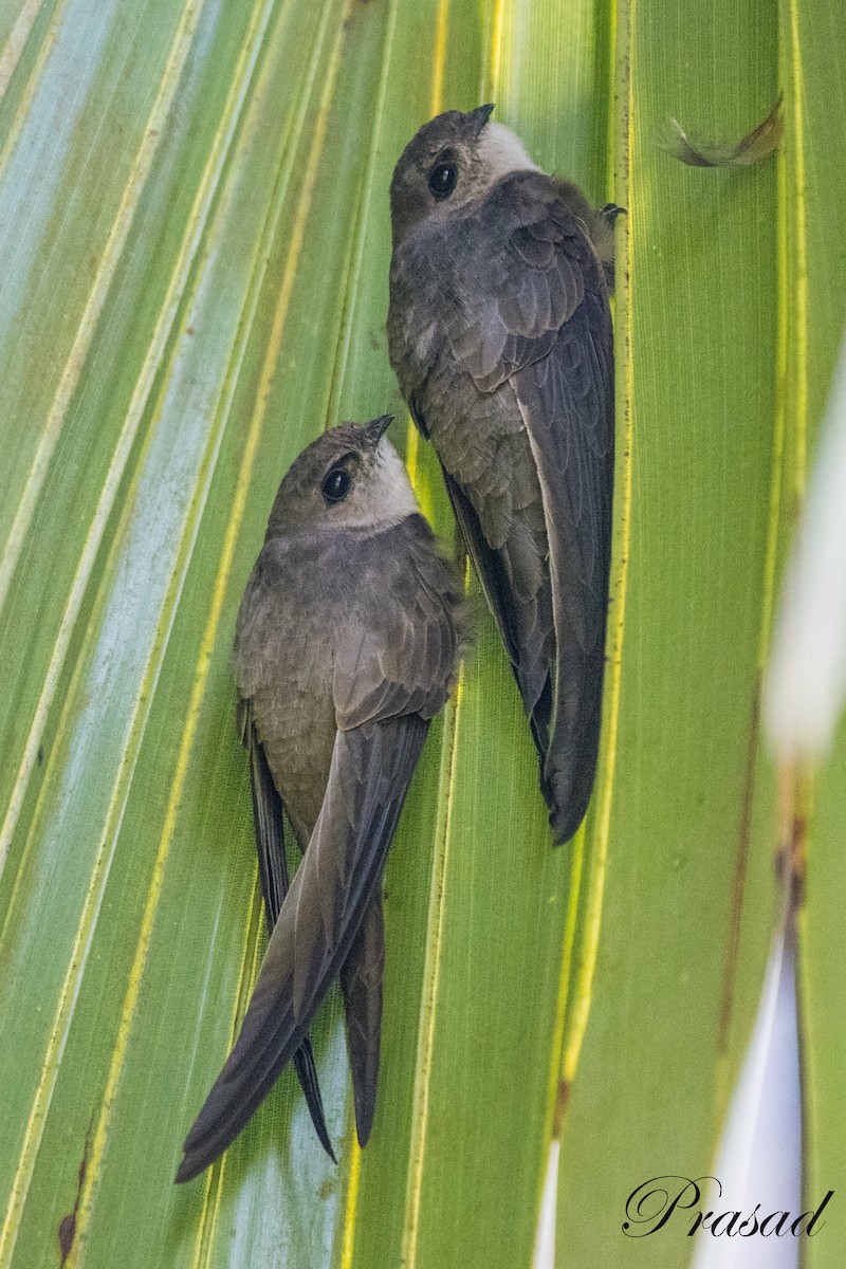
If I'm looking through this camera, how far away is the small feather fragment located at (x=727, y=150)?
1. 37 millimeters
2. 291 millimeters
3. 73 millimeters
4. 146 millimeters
2. 291 millimeters
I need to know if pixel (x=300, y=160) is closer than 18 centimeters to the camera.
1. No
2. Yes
1. No
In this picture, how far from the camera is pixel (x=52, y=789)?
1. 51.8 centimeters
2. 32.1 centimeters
2. 32.1 centimeters
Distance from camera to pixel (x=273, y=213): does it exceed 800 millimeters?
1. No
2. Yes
1. No
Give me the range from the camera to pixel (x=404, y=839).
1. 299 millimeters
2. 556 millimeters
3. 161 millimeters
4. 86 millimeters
1. 299 millimeters
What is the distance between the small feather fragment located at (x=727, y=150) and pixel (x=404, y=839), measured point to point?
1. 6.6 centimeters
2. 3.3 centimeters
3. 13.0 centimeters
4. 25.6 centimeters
3. 13.0 centimeters
